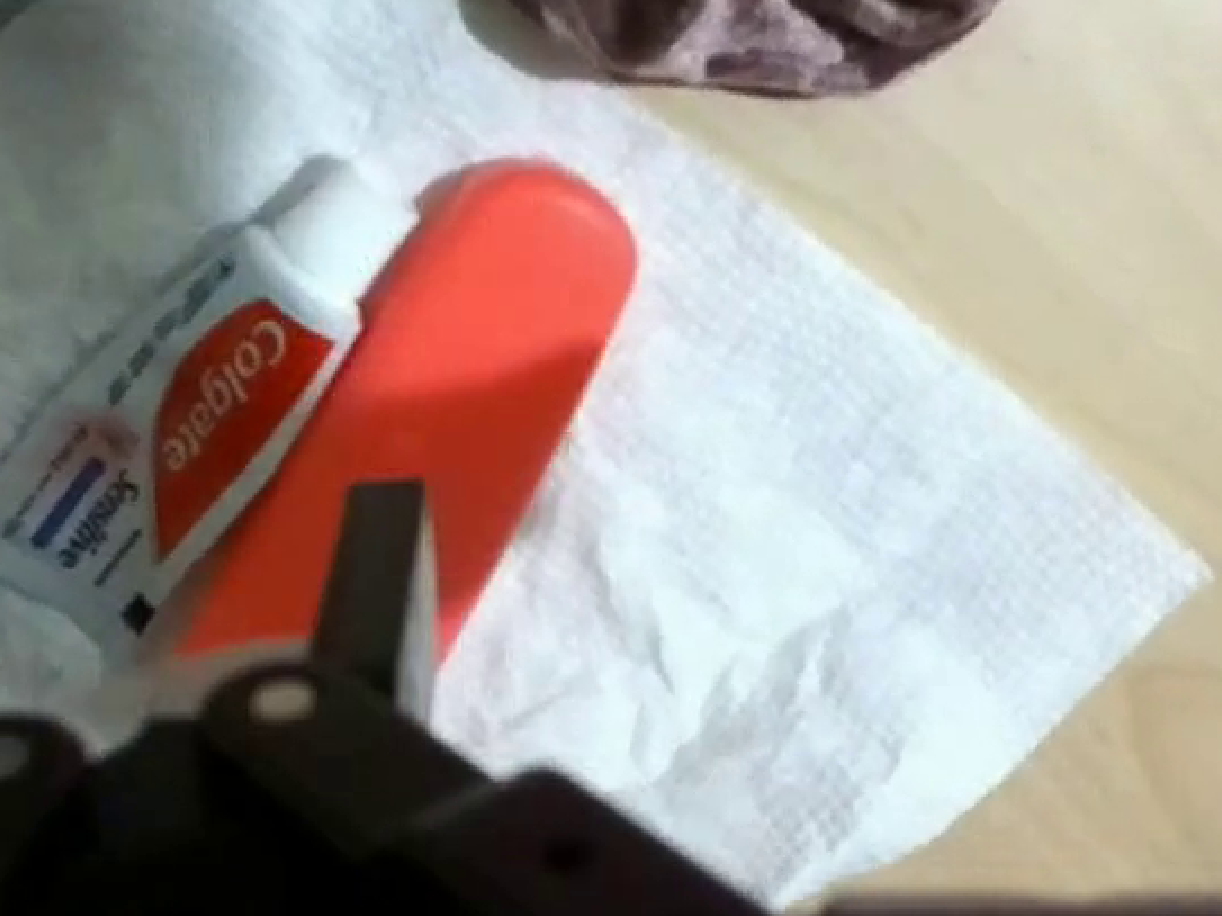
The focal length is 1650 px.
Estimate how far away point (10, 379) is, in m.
0.28
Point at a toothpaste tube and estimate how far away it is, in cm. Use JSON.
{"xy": [133, 471], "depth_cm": 28.4}
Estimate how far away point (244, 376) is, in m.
0.27
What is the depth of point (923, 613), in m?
0.31
